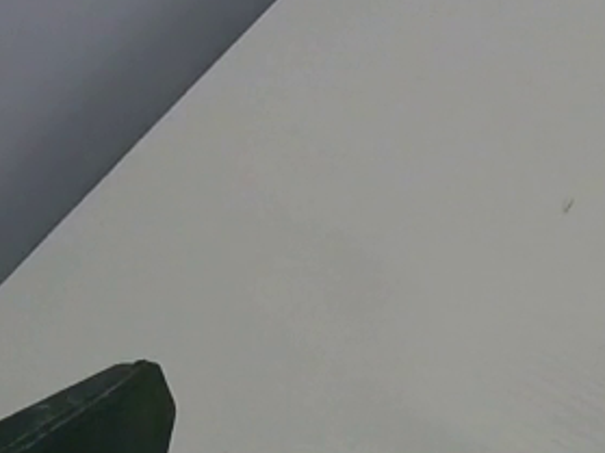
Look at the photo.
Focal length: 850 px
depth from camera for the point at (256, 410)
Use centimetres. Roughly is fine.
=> ~32 cm.
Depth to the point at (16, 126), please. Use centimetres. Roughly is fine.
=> ~40 cm.
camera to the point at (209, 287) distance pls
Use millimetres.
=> ~358 mm.
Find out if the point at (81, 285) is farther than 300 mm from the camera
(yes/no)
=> Yes.
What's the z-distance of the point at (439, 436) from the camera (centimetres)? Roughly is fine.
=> ~30 cm.
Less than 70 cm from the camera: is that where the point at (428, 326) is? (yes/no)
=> Yes.
